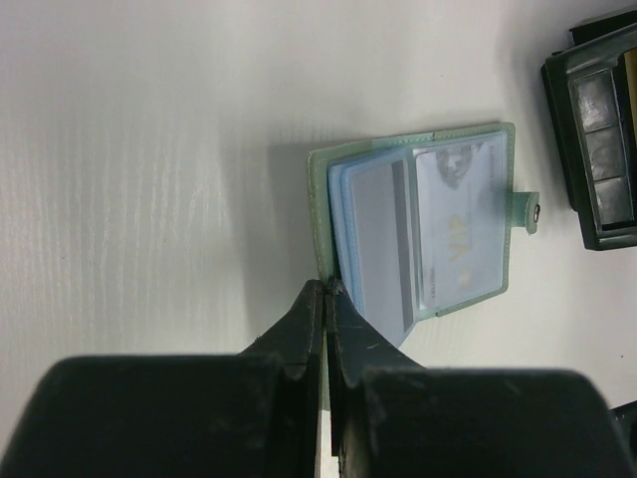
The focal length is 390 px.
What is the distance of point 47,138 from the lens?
0.440 ft

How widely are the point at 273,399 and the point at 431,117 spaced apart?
19.2cm

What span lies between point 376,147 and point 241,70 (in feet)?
0.211

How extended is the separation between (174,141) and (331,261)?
7.7 cm

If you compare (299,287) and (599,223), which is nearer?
(299,287)

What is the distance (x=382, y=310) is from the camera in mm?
171

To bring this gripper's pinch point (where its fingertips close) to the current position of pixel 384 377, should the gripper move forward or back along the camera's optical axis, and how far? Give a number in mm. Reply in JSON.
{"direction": "back", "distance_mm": 116}

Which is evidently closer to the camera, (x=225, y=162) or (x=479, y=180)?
(x=225, y=162)

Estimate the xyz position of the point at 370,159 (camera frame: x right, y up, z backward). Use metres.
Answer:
(0.018, 0.031, -0.151)

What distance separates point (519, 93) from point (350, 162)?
5.63 inches

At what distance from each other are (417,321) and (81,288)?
15.3 cm

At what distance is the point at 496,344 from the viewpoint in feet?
0.852

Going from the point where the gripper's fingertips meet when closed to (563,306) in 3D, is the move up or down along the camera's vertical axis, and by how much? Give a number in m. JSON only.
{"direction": "down", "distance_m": 0.030}

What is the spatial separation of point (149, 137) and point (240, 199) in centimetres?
4.2

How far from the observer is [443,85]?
20.0cm

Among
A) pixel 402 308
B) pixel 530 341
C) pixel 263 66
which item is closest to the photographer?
pixel 263 66

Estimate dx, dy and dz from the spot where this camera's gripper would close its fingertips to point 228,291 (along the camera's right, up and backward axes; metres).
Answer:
(-0.043, -0.004, -0.024)

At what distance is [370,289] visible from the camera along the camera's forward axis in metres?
0.161

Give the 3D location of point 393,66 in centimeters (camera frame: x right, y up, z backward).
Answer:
(3.4, 8.3, -18.6)

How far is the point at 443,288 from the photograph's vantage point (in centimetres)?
20.7

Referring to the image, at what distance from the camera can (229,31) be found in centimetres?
15.2

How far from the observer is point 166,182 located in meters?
0.154

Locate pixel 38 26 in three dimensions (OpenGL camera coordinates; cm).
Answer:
(-9.4, 7.0, -12.7)

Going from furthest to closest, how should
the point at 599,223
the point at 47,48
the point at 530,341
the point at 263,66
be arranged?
1. the point at 530,341
2. the point at 599,223
3. the point at 263,66
4. the point at 47,48

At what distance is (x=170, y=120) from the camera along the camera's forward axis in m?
0.150

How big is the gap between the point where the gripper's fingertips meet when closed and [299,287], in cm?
4.1
